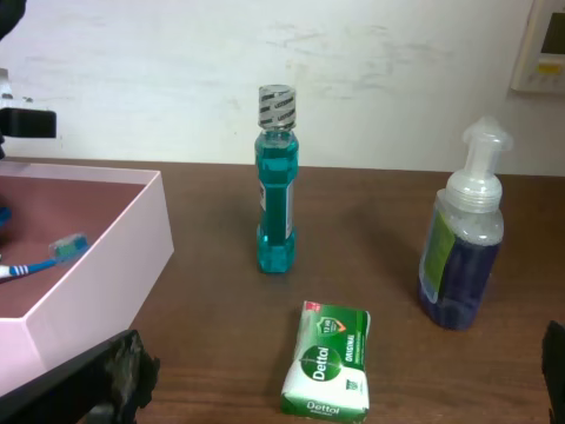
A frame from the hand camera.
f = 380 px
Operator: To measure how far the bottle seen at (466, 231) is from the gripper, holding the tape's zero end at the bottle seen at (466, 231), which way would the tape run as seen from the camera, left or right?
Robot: left
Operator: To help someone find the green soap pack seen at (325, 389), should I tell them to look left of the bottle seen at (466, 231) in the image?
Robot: yes
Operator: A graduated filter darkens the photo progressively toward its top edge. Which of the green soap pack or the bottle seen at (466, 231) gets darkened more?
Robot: the bottle
